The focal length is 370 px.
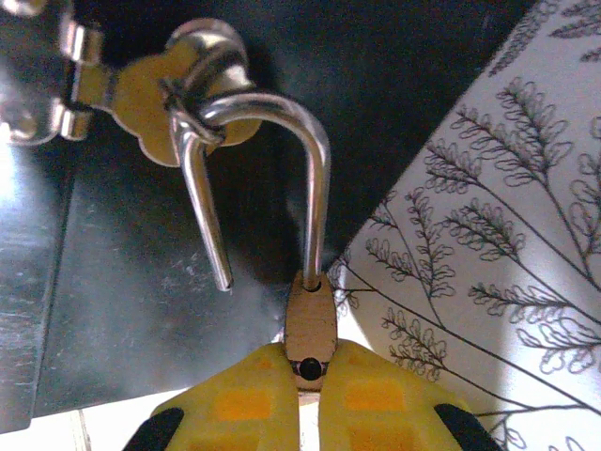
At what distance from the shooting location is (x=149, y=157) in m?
0.066

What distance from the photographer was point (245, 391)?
70 mm

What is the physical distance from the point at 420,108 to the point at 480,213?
1.08 inches

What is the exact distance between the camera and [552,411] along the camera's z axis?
2.50 inches

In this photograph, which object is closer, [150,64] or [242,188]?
[150,64]

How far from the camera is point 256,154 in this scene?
7.7 cm

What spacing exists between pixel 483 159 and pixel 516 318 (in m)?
0.033

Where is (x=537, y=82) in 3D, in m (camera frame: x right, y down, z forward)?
(0.045, -0.027, 0.069)

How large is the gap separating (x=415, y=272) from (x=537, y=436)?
0.126 ft

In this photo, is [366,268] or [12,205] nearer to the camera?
[12,205]

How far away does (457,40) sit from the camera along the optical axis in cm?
7.6

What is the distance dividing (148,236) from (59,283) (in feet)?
0.077

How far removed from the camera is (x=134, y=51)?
53 mm

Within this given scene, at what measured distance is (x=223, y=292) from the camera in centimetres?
10.6

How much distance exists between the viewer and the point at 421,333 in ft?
0.281

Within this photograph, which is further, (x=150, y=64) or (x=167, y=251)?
(x=167, y=251)

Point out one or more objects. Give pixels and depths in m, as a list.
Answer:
- fern-printed white tablecloth [526,188]: 0.069 m
- brassy metal hasp [132,94]: 0.056 m
- tiny metal padlock [310,320]: 0.088 m

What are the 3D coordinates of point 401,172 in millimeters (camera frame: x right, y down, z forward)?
(25, -14, 94)
